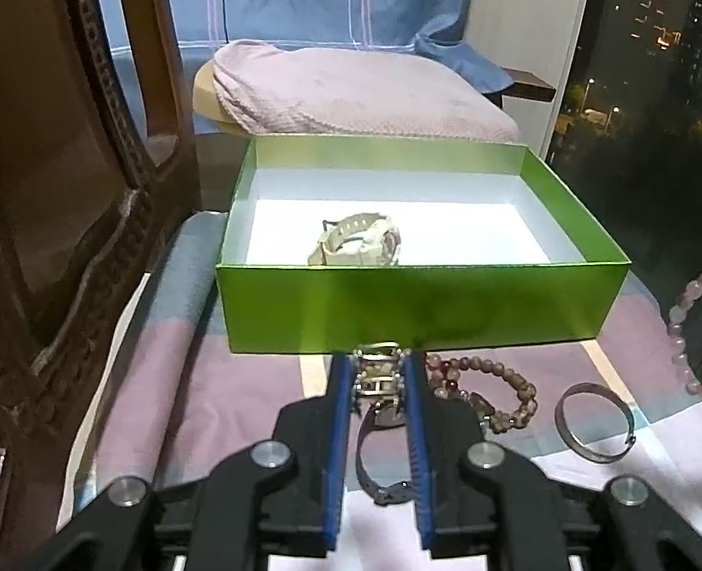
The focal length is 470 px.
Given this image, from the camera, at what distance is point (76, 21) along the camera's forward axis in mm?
179

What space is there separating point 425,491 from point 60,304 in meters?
0.177

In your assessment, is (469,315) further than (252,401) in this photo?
Yes

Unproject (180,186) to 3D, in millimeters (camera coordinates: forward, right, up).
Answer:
(340, -132, 74)

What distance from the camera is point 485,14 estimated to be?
3.288 feet

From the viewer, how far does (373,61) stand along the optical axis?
66.3 centimetres

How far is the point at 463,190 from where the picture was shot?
46.2 centimetres

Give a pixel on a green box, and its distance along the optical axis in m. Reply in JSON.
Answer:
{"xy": [420, 307], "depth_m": 0.288}

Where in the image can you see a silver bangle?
(594,422)

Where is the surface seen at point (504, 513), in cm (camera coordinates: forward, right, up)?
(6.6, 2.4, -3.7)

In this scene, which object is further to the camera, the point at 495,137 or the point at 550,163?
the point at 550,163

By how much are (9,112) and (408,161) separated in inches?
14.23

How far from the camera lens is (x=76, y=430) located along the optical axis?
0.173m

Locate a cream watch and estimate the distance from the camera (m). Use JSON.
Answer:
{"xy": [357, 243], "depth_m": 0.370}

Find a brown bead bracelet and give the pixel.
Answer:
[497, 383]

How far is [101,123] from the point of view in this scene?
225mm

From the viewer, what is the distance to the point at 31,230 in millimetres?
161

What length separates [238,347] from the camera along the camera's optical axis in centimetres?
29.8

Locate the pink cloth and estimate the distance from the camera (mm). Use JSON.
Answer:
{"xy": [252, 387], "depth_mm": 284}

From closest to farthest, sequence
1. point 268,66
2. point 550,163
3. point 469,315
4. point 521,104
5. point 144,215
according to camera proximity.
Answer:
point 144,215
point 469,315
point 268,66
point 521,104
point 550,163

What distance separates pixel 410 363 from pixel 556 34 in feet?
4.181

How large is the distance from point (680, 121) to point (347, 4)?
0.802 meters
